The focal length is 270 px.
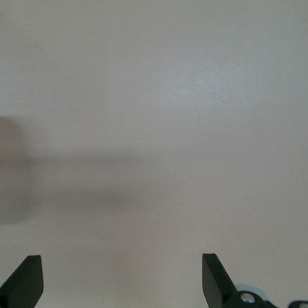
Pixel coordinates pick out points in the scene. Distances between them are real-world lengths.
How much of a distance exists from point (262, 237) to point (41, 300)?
22.36 inches

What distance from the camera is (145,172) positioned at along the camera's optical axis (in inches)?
24.29

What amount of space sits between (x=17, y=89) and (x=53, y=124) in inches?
4.36

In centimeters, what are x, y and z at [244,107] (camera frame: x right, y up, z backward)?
(19.4, 10.1, -59.6)

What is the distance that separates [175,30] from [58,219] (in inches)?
19.68

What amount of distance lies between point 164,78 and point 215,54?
0.12 m

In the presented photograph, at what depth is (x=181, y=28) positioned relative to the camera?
57.4cm

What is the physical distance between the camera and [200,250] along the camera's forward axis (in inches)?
25.27

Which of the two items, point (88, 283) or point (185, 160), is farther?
point (88, 283)

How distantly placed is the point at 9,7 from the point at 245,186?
2.121 feet

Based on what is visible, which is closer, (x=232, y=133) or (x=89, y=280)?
(x=232, y=133)

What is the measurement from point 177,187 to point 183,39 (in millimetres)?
318

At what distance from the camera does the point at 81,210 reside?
0.63 m

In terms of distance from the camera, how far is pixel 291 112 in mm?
597

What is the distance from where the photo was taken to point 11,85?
23.30 inches

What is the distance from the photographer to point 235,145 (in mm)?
607

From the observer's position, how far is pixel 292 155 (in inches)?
23.99

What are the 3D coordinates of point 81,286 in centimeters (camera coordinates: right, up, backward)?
(-18.0, -32.9, -65.7)

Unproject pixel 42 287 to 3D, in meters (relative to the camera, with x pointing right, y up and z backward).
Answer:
(-0.065, -0.078, -0.151)

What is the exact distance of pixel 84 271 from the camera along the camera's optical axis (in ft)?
2.14
